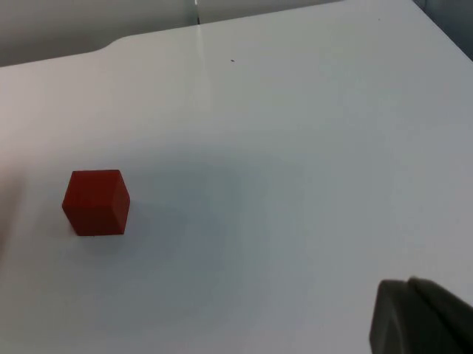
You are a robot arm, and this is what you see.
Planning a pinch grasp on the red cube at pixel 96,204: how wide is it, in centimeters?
Probably around 7.4 cm.
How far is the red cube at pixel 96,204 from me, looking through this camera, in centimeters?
44.5 cm or so.
